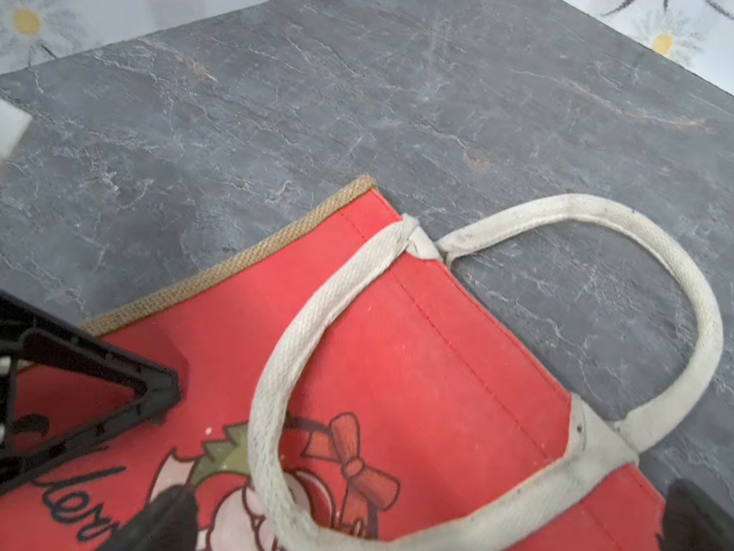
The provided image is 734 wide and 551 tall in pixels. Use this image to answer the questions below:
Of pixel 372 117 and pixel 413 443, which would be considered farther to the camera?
pixel 372 117

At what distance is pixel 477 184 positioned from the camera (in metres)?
0.321

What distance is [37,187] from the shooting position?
0.317 metres

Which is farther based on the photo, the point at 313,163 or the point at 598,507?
the point at 313,163

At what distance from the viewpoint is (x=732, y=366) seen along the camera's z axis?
24.2 centimetres

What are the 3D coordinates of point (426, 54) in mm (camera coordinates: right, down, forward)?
(57, -193, 420)

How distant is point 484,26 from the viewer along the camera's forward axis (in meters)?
0.459

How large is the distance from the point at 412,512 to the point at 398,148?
0.756 feet

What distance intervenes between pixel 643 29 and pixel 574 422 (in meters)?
0.448

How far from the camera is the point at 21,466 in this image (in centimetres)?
17.8

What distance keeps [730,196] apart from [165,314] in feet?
1.282

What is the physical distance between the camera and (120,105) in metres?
0.368

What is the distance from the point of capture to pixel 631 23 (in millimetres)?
464

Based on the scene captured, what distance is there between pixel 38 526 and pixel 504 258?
9.85 inches

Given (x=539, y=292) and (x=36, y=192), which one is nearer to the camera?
(x=539, y=292)

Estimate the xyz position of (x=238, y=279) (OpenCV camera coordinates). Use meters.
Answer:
(-0.070, 0.001, 0.272)

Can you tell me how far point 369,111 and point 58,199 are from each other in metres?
0.214

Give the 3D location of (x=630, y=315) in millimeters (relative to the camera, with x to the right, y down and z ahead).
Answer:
(157, 22, 260)

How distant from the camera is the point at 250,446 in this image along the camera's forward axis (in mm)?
211

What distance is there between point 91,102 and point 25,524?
27.8 cm

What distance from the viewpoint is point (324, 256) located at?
0.909ft

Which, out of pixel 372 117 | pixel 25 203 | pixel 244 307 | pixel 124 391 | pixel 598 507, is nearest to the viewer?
pixel 598 507

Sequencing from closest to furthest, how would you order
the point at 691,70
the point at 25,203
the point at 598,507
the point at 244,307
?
1. the point at 598,507
2. the point at 244,307
3. the point at 25,203
4. the point at 691,70
